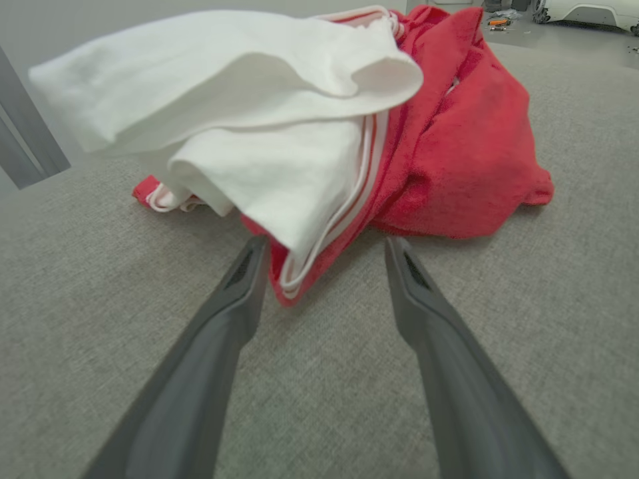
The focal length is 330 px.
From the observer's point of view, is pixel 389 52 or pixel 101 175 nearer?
pixel 389 52

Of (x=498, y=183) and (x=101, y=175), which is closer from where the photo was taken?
(x=498, y=183)

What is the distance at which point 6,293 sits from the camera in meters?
0.148

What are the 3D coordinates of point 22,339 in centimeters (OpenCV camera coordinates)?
(-12.2, 4.1, 12.9)

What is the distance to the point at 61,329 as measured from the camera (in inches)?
5.15

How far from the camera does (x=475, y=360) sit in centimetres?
6.6

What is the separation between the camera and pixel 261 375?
115mm

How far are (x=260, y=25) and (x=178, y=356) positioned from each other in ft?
0.360

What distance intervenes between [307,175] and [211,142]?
31 millimetres

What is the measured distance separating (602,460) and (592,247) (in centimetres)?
9.9

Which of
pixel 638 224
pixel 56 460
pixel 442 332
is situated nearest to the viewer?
pixel 442 332

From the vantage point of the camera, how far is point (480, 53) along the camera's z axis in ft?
0.484

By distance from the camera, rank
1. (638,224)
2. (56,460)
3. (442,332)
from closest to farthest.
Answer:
(442,332), (56,460), (638,224)

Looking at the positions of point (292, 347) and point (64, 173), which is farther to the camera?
point (64, 173)

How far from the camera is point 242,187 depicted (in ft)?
0.303

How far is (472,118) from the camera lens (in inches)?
5.25

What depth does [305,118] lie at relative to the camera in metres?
0.104

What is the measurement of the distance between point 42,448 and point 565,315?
0.195 m

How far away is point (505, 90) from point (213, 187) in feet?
0.449

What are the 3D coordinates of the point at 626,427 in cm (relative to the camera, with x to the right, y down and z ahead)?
(10.2, 6.3, 10.4)

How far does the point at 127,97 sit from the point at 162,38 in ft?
0.069

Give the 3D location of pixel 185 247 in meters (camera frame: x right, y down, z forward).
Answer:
(-0.067, 0.004, 0.162)

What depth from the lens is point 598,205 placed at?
0.593ft
